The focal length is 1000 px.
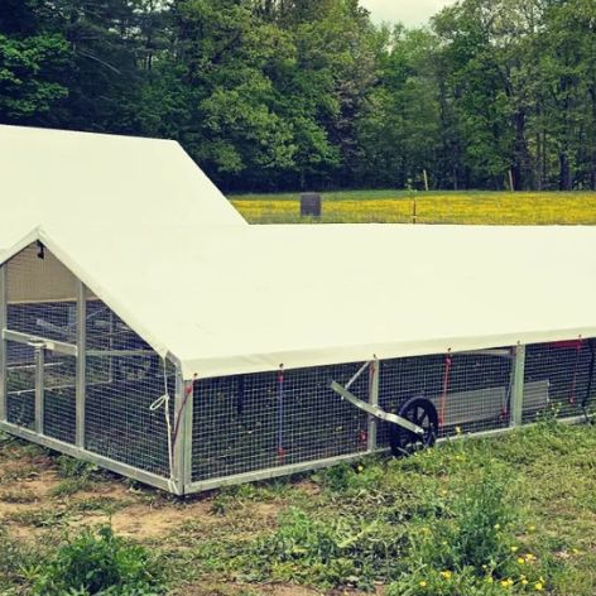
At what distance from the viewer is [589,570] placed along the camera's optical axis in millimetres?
6667

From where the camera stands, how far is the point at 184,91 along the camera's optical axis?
1922 inches

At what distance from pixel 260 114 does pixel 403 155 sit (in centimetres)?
1497

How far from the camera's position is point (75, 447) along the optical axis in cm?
937

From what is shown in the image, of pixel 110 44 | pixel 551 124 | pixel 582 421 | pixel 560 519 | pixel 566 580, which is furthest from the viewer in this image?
pixel 551 124

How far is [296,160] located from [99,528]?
4821 centimetres

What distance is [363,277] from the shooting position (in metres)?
10.8

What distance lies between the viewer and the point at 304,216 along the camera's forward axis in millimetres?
28312

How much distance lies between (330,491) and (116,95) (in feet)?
134

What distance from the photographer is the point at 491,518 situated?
692 cm

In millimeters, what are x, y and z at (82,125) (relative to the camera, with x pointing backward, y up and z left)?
(-45307, 7704, 9576)

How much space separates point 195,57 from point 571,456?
4423cm

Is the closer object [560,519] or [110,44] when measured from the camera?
[560,519]

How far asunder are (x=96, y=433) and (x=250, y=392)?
5.07ft

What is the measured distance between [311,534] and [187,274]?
3.36 m

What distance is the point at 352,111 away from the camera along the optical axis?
2350 inches

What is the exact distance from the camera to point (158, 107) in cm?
4681

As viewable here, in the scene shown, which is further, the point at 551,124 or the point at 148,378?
the point at 551,124

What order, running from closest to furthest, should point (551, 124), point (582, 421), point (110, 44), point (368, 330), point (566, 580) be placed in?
point (566, 580)
point (368, 330)
point (582, 421)
point (110, 44)
point (551, 124)

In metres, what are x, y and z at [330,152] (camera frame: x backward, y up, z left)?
(-55.47, 8.11, -1.83)

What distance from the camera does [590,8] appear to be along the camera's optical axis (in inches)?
2159

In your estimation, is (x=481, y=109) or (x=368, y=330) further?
(x=481, y=109)

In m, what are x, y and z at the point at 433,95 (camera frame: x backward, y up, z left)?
(-60.65, 12.39, -8.33)
